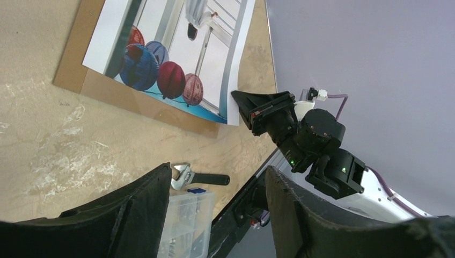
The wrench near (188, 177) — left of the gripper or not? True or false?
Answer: true
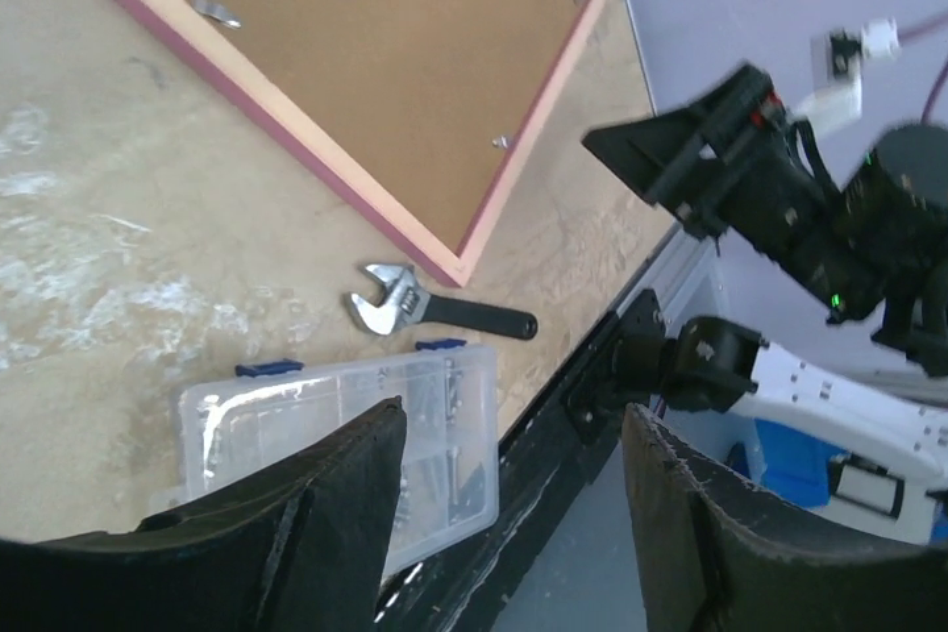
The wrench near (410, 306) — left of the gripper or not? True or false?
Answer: true
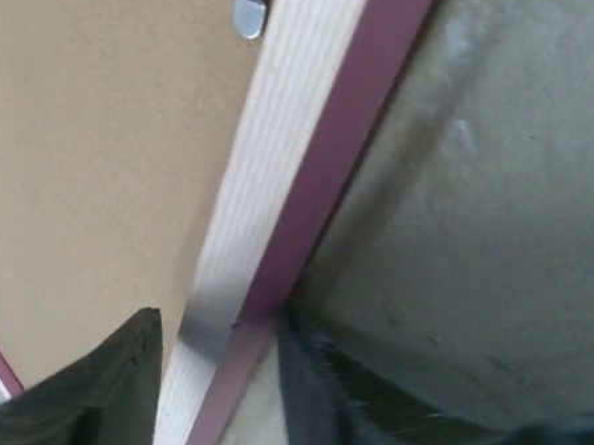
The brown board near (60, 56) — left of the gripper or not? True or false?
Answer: true
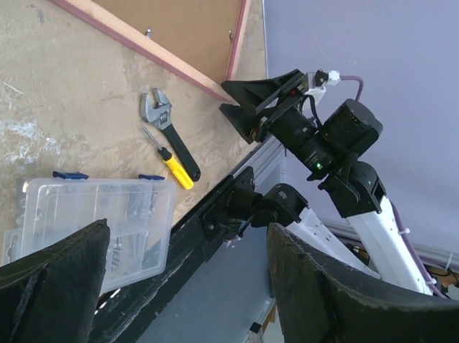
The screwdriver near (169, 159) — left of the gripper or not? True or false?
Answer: true
